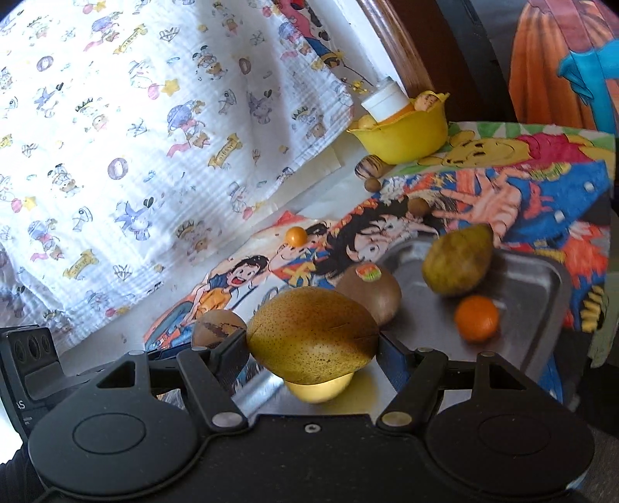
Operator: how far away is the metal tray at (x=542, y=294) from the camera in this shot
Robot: 18.0 centimetres.
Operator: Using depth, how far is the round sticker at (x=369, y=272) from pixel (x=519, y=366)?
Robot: 14.8 centimetres.
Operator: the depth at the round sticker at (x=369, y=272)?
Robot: 25.0 centimetres.
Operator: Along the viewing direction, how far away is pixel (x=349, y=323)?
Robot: 12.0 centimetres.
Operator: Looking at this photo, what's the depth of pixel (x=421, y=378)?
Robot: 7.4 centimetres.
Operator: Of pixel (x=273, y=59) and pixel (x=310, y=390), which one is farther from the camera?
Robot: Pixel (x=273, y=59).
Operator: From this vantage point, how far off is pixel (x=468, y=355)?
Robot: 18.7 centimetres.
